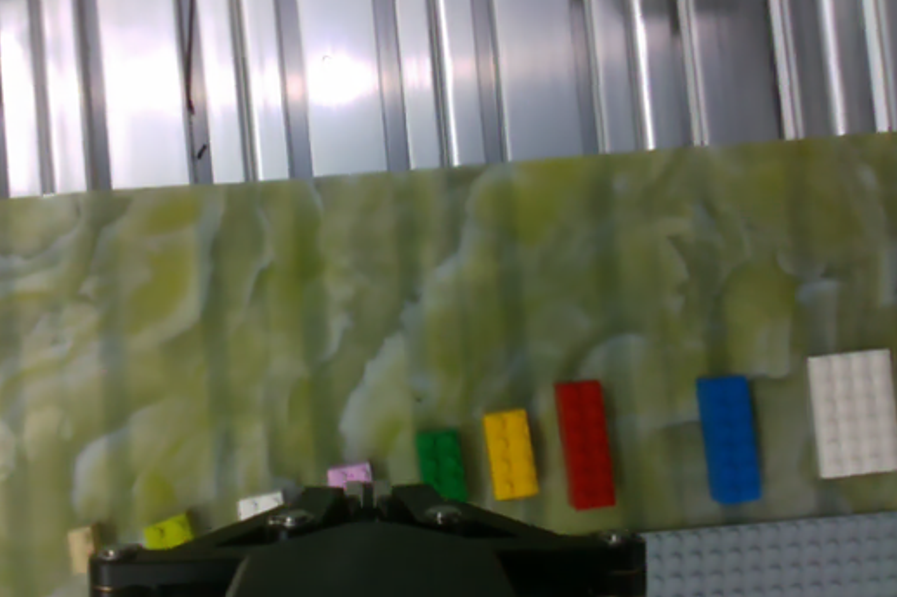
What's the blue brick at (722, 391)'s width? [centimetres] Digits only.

1.9

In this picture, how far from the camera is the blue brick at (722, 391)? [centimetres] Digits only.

30.6

